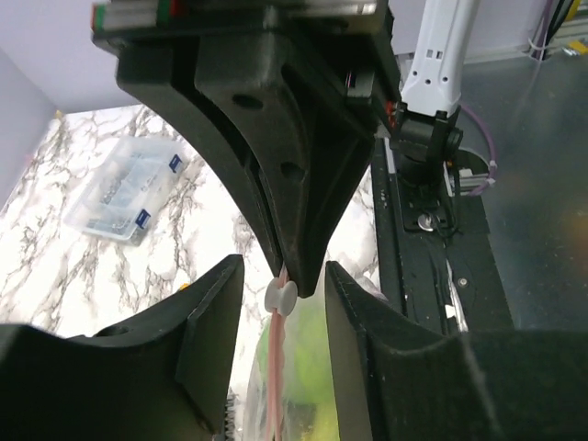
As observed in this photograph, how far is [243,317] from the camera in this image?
493 mm

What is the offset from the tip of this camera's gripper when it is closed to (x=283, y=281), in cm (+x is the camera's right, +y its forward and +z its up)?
(0.0, 1.3, -0.7)

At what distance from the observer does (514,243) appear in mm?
480

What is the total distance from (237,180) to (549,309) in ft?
1.504

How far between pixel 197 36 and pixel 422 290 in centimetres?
44.9

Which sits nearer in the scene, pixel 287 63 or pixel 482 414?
pixel 482 414

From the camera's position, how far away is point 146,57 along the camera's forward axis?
92 millimetres

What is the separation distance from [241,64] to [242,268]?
0.081m

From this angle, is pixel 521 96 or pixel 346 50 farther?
pixel 521 96

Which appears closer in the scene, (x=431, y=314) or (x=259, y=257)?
(x=431, y=314)

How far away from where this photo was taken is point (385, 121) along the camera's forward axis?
14.2 centimetres

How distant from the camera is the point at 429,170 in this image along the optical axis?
19.99 inches

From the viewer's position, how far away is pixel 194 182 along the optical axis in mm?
643

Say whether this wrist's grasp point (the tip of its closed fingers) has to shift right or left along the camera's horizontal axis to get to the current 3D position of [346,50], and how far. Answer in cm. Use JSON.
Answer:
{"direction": "right", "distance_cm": 2.2}

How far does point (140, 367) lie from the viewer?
52 mm

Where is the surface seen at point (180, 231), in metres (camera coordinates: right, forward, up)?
(-0.190, 0.590, -0.012)

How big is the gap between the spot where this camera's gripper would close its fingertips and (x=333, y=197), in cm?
4.1

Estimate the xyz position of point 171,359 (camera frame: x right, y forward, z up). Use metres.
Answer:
(-0.023, 0.064, -0.024)

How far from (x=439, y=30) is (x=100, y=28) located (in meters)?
0.373

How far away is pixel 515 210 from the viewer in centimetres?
50.5

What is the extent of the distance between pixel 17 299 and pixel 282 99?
2.229ft

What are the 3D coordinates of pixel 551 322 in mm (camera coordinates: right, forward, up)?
(303, 422, -115)

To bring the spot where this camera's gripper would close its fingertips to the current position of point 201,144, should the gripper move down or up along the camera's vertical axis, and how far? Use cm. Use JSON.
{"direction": "up", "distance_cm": 4.5}

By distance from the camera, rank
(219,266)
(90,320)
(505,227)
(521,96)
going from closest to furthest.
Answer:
(219,266), (505,227), (90,320), (521,96)

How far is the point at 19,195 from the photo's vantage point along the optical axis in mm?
710

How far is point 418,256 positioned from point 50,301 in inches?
22.32

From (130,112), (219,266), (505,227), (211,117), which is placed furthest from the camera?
(130,112)
